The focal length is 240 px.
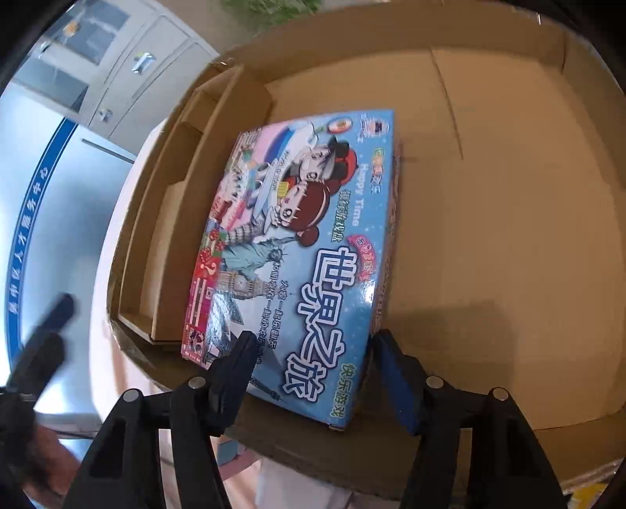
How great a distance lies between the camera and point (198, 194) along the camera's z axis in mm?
180

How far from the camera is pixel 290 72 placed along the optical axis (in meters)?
0.227

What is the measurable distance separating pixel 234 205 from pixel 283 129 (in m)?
0.071

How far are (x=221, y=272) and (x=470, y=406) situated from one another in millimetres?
161

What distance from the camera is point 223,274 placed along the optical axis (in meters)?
0.156

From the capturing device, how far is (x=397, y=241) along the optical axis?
133 millimetres

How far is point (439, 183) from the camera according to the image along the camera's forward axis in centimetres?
12.6

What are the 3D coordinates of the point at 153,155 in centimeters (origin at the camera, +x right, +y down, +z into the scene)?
(-17.5, -12.6, 20.2)

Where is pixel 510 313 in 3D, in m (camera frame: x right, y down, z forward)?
(0.107, 0.024, 0.095)

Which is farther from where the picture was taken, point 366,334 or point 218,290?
point 218,290

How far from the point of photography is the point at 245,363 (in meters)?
0.102

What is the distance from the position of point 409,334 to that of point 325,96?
0.725 ft

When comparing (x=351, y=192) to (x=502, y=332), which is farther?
(x=351, y=192)

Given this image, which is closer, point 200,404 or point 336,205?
point 200,404

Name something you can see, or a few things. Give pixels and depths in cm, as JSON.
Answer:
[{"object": "colourful board game box", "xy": [301, 250], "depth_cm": 13.5}, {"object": "cardboard box", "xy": [508, 195], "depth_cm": 10.4}]

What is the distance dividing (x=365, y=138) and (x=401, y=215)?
0.190 feet

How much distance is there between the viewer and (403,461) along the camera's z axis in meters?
0.076

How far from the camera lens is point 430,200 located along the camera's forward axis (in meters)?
0.127
